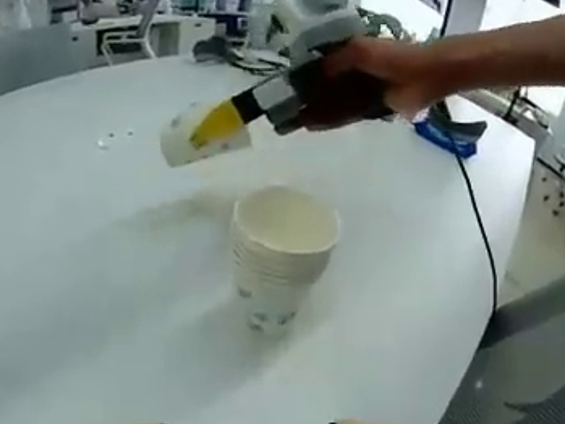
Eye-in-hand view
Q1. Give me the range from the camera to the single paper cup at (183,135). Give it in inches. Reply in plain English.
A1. That's 11.8 in.

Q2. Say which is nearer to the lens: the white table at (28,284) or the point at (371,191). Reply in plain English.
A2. Looks like the white table at (28,284).

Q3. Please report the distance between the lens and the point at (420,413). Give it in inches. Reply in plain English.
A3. 9.5 in from the camera.

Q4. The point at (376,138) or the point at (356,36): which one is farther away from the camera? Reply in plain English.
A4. Looks like the point at (376,138).

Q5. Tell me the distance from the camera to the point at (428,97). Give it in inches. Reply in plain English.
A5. 11.0 in or so.

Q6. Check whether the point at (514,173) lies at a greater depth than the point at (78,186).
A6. yep

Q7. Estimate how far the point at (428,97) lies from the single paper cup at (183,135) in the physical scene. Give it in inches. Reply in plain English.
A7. About 8.8 in, straight-line.

